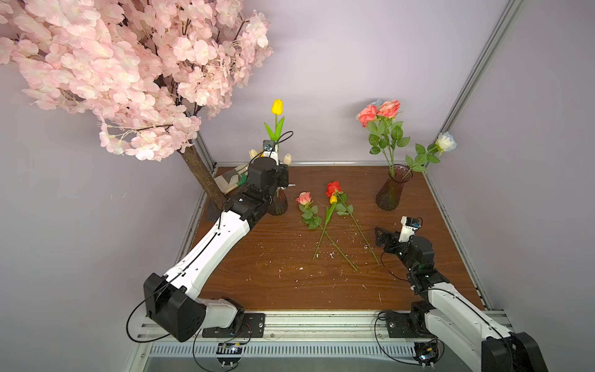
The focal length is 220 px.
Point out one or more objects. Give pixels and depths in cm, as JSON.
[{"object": "dark pink glass vase", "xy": [388, 197], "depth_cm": 101.7}, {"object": "pink tulip", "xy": [323, 230], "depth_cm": 96.9}]
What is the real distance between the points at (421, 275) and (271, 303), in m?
0.51
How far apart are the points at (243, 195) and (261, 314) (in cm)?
46.9
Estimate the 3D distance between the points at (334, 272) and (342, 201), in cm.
32.9
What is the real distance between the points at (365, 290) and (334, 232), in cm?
24.8
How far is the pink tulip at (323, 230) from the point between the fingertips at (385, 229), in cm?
25.4
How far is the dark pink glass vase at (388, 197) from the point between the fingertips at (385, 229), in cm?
20.1
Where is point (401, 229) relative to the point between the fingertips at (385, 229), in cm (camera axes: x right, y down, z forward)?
1.9, -2.0, -9.8
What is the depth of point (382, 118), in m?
0.81
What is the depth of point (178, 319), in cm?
38.8
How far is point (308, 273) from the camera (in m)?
0.86
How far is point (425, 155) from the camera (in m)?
0.86
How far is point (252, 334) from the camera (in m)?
0.73
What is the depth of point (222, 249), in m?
0.47
